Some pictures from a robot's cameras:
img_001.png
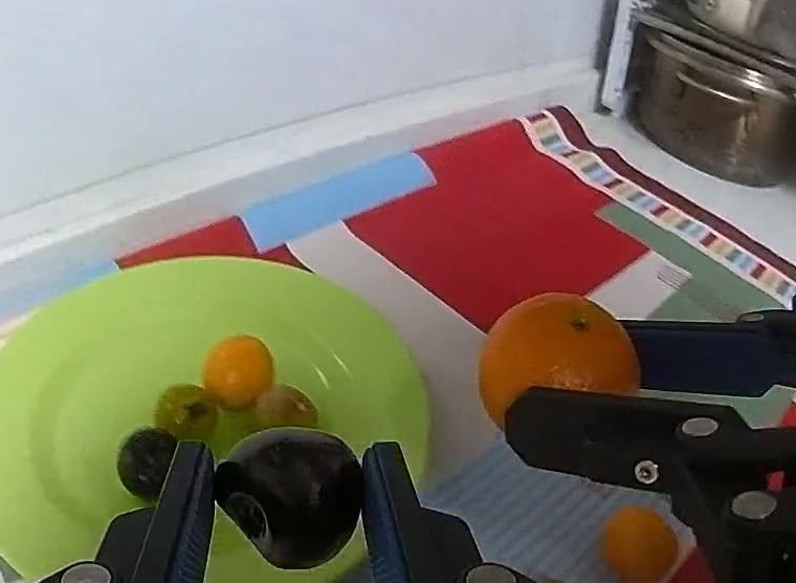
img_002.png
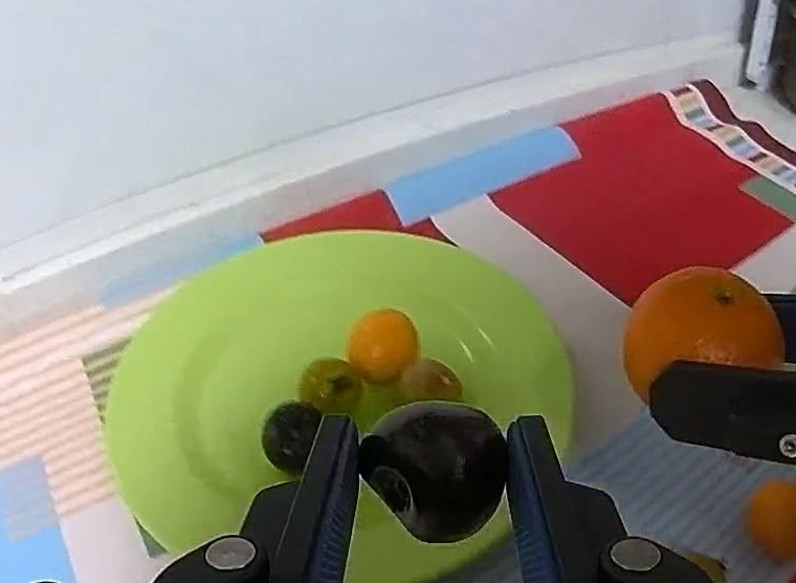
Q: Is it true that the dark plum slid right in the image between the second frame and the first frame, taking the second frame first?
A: no
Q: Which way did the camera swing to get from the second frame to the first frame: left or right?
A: right
